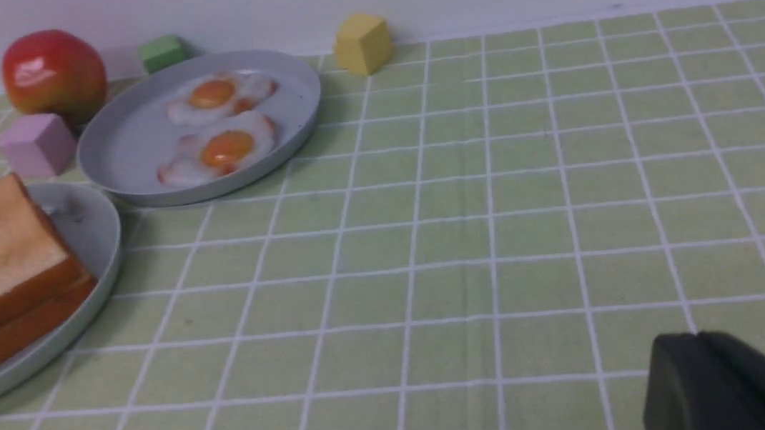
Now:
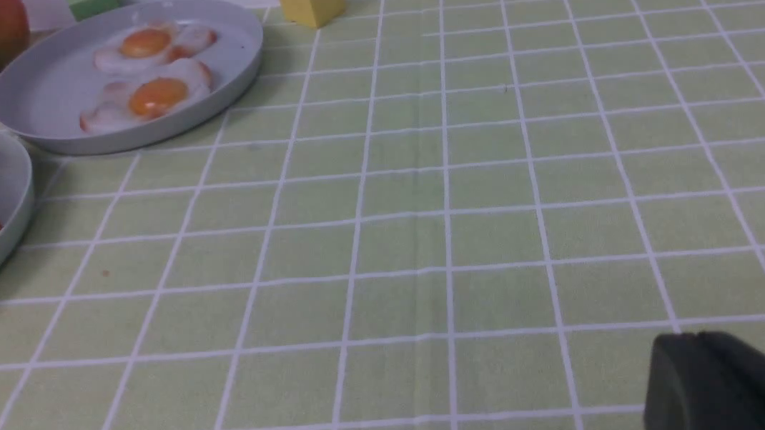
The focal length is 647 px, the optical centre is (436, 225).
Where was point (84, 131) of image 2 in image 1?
[162, 184]
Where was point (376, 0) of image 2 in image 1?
[421, 45]
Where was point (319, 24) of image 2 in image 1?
[370, 72]
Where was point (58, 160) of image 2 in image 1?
[140, 211]
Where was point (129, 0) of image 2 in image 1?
[196, 52]
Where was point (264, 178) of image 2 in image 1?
[325, 228]
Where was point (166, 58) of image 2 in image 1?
[232, 110]
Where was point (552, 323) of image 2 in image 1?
[593, 370]
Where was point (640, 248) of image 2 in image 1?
[676, 297]
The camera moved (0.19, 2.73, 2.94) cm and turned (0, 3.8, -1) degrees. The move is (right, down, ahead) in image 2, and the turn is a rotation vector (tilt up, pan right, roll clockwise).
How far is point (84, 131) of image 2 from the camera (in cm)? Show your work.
Match in image 1: (162, 184)
Lens distortion: small
With the camera's turn undone = (162, 184) rotated by (0, -3.8, 1) degrees = (111, 177)
Disparity in y = 177 - 131 = 46 px
Pixels from centre = 177 - 225 = -48 px
Depth = (focal length * move down - pixels from centre * move ahead) / disparity = (647 * 2.73 - (-48) * 2.94) / 46 = (1766.31 - (-141.12)) / 46 = 1907.43 / 46 = 41.5 cm
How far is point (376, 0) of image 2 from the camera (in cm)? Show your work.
Match in image 1: (421, 45)
Lens distortion: small
With the camera's turn undone = (421, 45) rotated by (0, -3.8, 1) degrees = (381, 44)
Disparity in y = 44 - 0 = 44 px
Pixels from centre = 44 - 225 = -181 px
Depth = (focal length * move down - pixels from centre * move ahead) / disparity = (647 * 2.73 - (-181) * 2.94) / 44 = (1766.31 - (-532.14)) / 44 = 2298.45 / 44 = 52.2 cm
